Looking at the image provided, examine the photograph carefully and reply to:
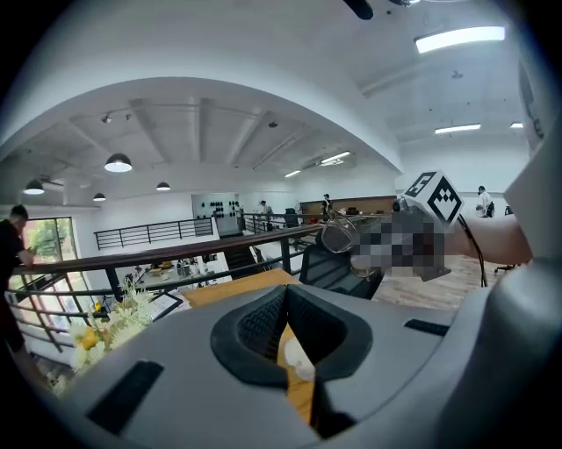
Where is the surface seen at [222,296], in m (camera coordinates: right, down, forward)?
(-0.294, 0.363, 0.566)

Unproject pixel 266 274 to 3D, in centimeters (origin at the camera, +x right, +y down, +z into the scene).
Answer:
(-10.1, 32.1, 77.5)

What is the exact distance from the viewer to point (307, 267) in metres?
0.84

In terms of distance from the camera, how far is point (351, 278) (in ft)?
2.13

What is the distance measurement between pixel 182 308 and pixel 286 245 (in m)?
0.78

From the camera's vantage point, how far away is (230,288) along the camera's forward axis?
0.64 metres

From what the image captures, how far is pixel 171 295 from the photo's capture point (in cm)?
46.4

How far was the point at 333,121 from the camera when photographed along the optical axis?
1.18m

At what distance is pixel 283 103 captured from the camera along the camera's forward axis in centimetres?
87.1

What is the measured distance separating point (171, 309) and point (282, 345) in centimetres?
45.9

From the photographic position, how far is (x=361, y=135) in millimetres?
1541

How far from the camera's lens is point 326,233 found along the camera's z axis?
82.2 centimetres

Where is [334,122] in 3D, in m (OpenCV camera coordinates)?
(0.554, -1.092, 1.189)

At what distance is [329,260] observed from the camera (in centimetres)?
77.6
